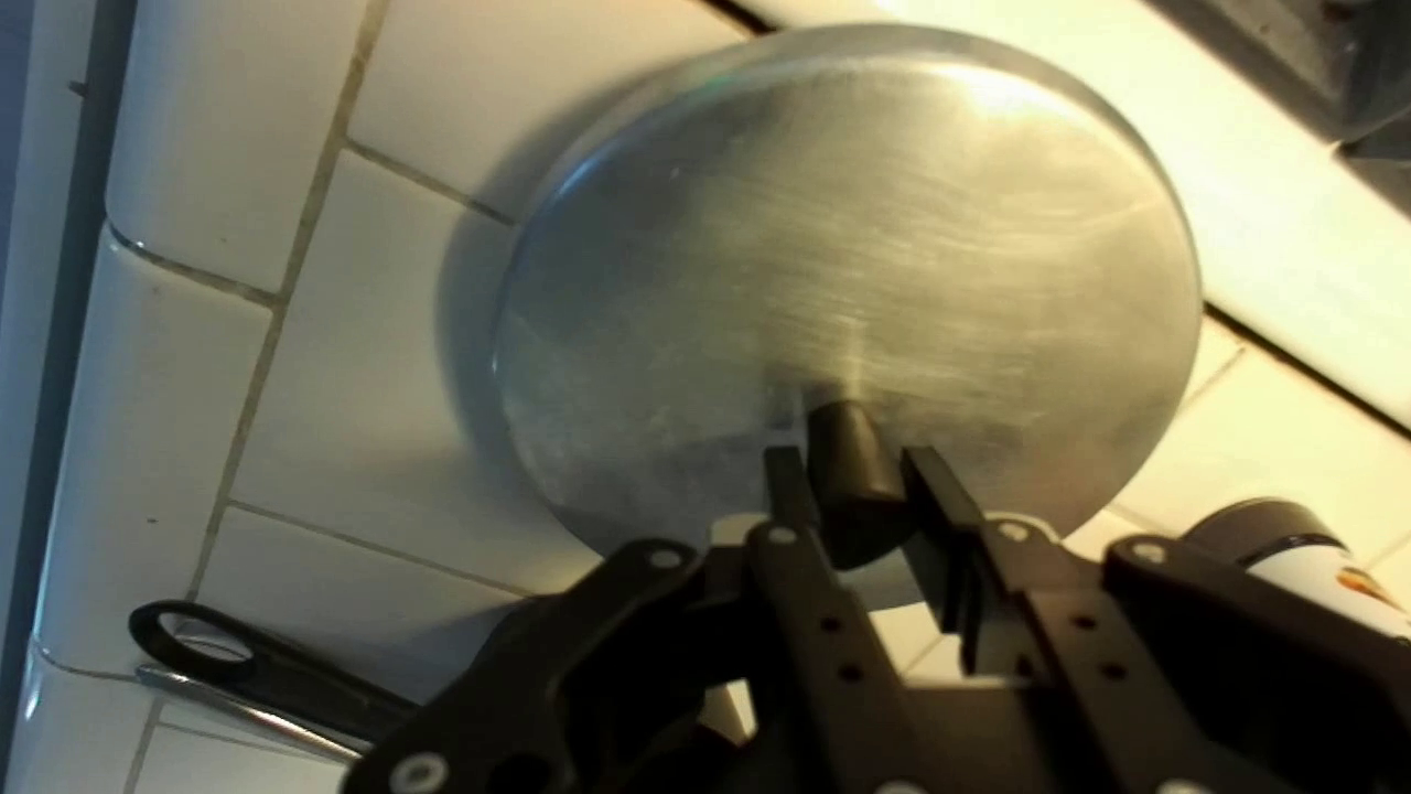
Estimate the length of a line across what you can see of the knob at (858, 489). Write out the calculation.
Actual size ≈ 3.4 cm
Opposite edges: (836, 402), (876, 559)
Size in the image = √((876 - 836)² + (559 - 402)²) = 162 px
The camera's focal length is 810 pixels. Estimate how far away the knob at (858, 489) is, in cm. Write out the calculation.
Distance from the camera = focal length · actual size / size in the image = 810 · 3.4 / 162 = 17.0 cm
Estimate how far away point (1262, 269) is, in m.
0.211
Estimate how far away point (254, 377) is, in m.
0.201
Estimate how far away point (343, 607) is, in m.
0.250
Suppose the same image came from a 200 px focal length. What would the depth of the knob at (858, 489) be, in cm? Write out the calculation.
Distance from the camera = focal length · actual size / size in the image = 200 · 3.4 / 162 = 4.2 cm
